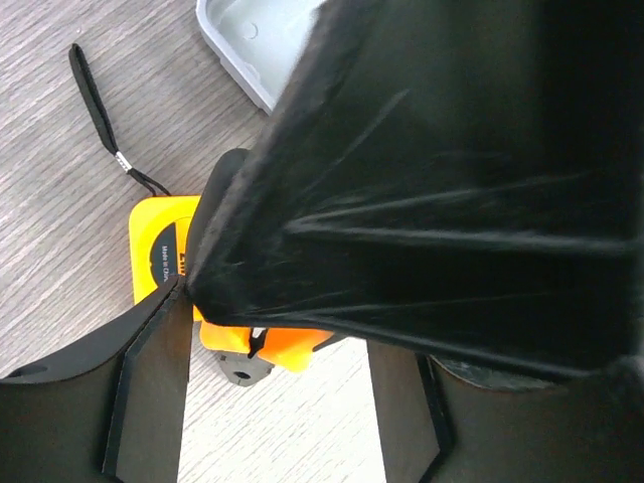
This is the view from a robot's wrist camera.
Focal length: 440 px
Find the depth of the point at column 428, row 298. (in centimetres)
Approximately 7.6 centimetres
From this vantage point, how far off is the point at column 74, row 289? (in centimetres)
Approximately 19.8 centimetres
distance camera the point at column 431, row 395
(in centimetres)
Approximately 7.8 centimetres
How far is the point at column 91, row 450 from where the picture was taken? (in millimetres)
Approximately 61 millimetres
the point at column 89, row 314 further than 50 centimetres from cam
No
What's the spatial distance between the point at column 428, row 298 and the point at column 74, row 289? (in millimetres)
Approximately 183 millimetres
